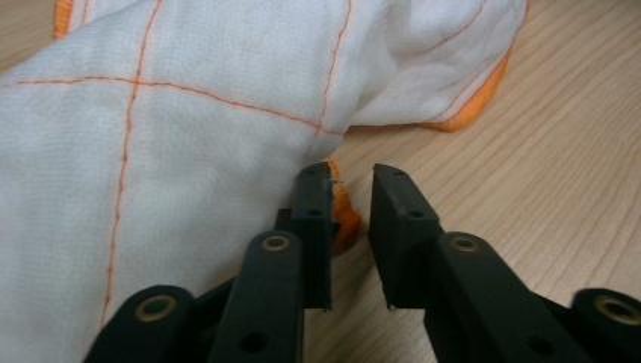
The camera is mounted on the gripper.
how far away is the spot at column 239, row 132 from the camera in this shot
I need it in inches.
around 3.6 in
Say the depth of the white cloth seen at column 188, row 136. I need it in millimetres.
around 85 mm
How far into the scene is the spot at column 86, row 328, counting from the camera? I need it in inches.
around 3.1 in
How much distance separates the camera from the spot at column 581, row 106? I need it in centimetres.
around 14.0 cm
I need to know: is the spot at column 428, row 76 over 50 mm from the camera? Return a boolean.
true
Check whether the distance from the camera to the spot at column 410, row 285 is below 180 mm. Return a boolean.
true
